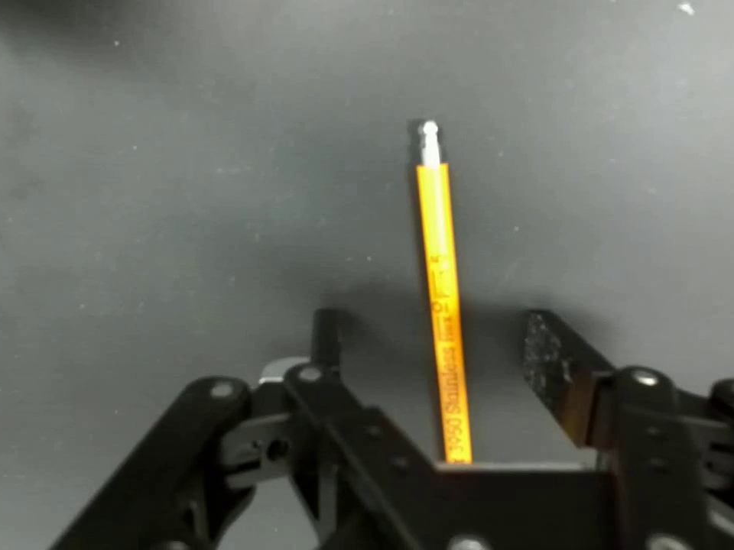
Query: What depth would a depth sensor at the camera report for the thin orange stick at (442, 290)?
Result: 161 millimetres.
Query: Camera-to-pixel (252, 187) range?
Result: 157 millimetres.
Query: Is the camera more than 100 millimetres away from pixel (264, 341)? Yes or no?
Result: Yes.
Query: From this vantage point, how far off is pixel (252, 273)?
Result: 166 millimetres.
Query: distance camera pixel (248, 164)
Result: 155 millimetres.
